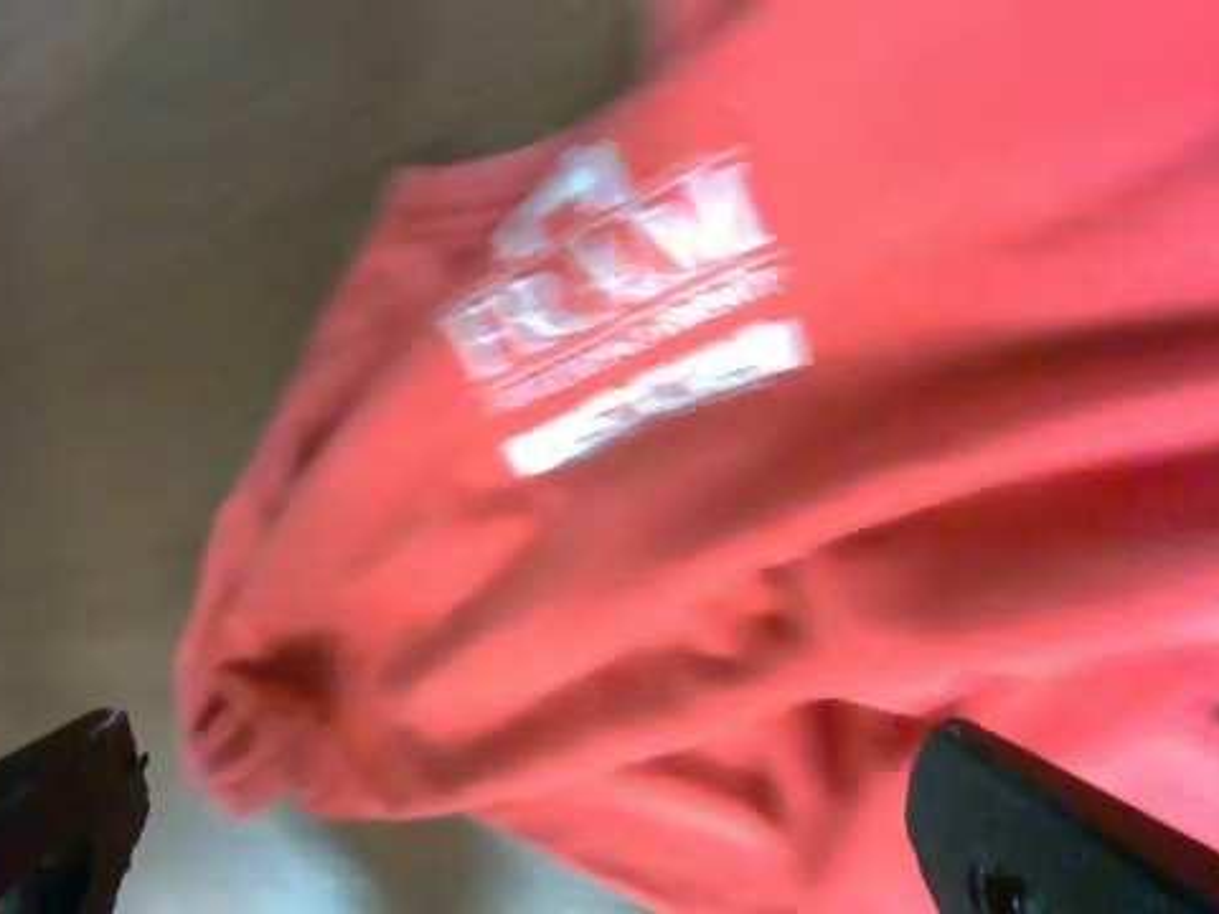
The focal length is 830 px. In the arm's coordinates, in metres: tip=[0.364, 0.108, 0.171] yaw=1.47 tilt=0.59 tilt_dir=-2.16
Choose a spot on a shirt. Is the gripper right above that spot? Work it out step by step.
Shirt: at (867, 458)
Where the gripper would land: (810, 509)
Error right in the picture ~ 0.013 m
Error up in the picture ~ 0.014 m
Picture right, in the arm's axes = (cos(yaw), sin(yaw)) = (cos(1.47), sin(1.47)) = (0.101, 0.995)
Picture up, in the arm's axes = (-sin(yaw), cos(yaw)) = (-0.995, 0.101)
Move = error right * picture right + error up * picture up = 0.013 * (0.101, 0.995) + 0.014 * (-0.995, 0.101) = (-0.013, 0.014) m
New position = tip + move = (0.364, 0.108) + (-0.013, 0.014) = (0.351, 0.122) m
Length of the move = sqrt((-0.013)**2 + 0.014**2) = 0.019 m
Lined up (within 0.02 m)? 0.019 < 0.02, so yes
